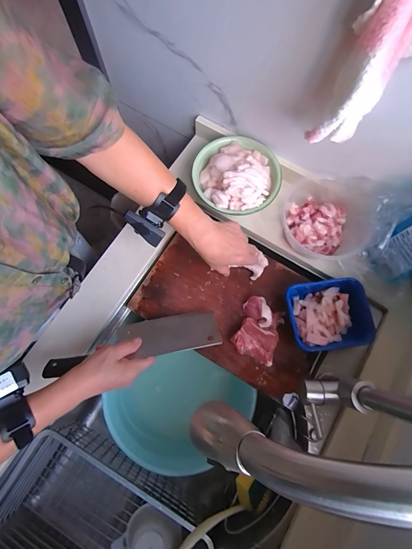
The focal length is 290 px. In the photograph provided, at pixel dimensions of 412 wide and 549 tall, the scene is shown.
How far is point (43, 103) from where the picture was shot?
0.27m

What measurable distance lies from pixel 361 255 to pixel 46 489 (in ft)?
2.65

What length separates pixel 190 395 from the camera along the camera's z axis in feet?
2.38

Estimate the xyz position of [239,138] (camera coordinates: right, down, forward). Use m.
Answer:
(0.070, -0.285, 0.601)

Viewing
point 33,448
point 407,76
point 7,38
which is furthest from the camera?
point 33,448

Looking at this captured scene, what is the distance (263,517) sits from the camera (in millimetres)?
492

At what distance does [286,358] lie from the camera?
0.56 m

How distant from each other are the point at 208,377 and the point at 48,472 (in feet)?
1.33

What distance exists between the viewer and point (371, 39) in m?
0.31

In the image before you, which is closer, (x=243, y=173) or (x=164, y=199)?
(x=164, y=199)

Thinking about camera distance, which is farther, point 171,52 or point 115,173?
point 171,52

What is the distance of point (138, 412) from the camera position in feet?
2.15

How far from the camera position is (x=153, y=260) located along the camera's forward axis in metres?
0.60

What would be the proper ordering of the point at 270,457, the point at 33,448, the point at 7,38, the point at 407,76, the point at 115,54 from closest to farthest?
the point at 270,457
the point at 7,38
the point at 407,76
the point at 33,448
the point at 115,54

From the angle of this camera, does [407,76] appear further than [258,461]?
Yes

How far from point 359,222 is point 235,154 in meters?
0.28

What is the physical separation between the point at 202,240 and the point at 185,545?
475mm

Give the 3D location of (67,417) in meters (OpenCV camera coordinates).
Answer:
(-0.313, 0.324, 0.647)

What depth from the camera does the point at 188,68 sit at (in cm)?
54.1

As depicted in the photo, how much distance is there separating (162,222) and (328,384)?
0.37 metres

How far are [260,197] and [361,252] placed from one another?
21.1 cm

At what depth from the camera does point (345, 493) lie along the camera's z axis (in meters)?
0.15

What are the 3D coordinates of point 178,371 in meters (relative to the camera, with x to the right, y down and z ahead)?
(-0.071, 0.252, 0.746)
